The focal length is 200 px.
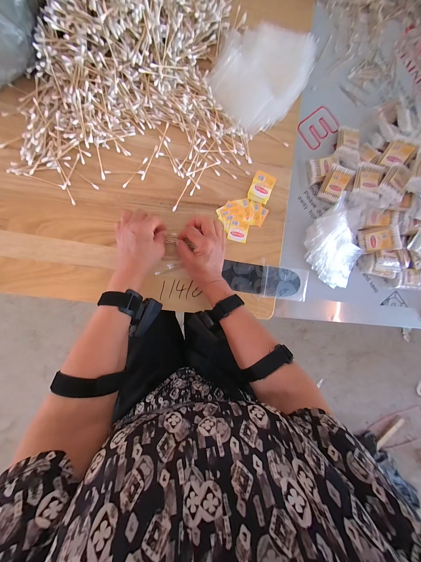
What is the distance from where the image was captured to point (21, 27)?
0.898 feet

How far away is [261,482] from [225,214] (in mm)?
381

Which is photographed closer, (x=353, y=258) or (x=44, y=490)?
(x=44, y=490)

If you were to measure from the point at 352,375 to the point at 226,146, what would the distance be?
3.977ft

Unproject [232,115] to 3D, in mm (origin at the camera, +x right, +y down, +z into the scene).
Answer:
(42, -316, 382)

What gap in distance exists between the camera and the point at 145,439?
18.3 cm

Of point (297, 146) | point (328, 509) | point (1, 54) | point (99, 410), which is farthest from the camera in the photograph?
point (297, 146)

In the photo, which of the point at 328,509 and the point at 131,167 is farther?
the point at 131,167

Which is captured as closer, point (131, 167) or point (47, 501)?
point (47, 501)

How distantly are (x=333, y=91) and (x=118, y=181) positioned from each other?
0.537 m

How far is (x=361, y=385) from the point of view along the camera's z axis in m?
1.049

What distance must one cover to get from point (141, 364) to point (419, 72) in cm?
93.3

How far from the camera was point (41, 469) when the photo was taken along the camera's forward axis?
6.45 inches

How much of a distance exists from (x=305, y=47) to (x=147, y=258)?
1.572ft

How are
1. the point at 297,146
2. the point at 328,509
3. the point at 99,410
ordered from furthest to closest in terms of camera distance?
the point at 297,146
the point at 99,410
the point at 328,509

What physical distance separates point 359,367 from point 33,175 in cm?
144.1

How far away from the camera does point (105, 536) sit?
128 millimetres

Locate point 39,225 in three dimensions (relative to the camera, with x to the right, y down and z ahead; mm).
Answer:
(-308, -101, 360)

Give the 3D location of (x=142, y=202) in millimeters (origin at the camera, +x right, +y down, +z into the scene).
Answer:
(-130, -149, 382)

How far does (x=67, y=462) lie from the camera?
17.6cm

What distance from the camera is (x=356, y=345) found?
1.030 meters

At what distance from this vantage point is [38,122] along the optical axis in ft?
1.122

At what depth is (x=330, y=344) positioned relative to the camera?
1.008m
